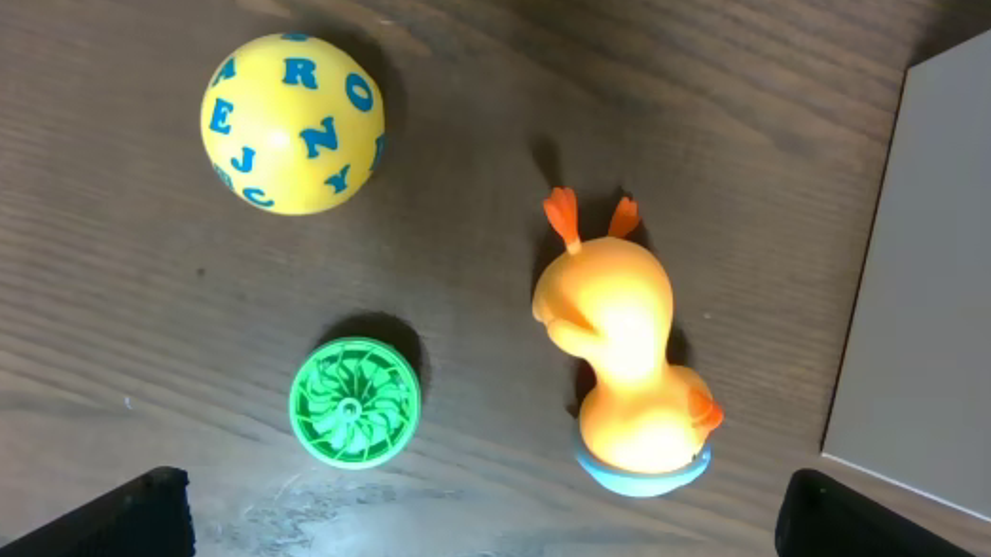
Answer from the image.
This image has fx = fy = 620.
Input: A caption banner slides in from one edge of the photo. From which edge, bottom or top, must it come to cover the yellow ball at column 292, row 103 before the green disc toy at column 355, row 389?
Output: top
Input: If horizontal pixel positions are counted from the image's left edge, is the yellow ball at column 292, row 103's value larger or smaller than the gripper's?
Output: smaller
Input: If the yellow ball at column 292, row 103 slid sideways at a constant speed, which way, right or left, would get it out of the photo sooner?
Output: left
